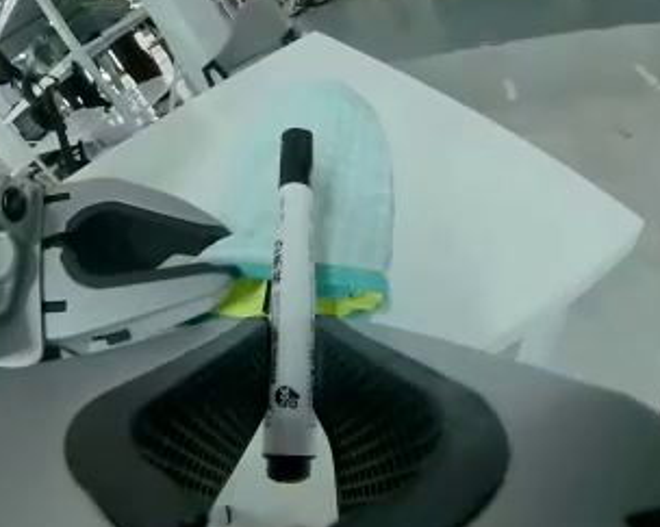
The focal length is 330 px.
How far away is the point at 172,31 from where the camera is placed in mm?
1180

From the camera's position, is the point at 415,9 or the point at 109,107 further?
the point at 415,9

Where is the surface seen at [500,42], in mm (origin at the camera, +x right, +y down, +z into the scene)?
(737, -847, 1077)

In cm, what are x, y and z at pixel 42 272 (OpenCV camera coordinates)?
(-13.7, 1.4, 13.0)

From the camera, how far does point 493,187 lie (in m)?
0.192

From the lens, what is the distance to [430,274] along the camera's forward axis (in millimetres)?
180

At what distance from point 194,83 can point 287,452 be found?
1.767 meters

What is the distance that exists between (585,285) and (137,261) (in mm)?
248

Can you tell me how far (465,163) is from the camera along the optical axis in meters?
0.211

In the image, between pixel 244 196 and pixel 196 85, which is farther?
pixel 196 85

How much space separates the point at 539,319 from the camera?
15.4cm

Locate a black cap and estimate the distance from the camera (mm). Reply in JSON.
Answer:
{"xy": [296, 157], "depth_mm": 133}

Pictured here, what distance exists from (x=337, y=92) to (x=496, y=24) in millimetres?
1512

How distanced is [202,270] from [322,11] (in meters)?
3.036

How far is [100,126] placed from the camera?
4.656 ft

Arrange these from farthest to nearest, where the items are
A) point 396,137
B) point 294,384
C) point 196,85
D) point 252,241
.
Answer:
point 196,85 > point 396,137 > point 252,241 > point 294,384

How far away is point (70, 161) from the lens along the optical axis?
113.8 cm

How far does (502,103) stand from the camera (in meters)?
1.084
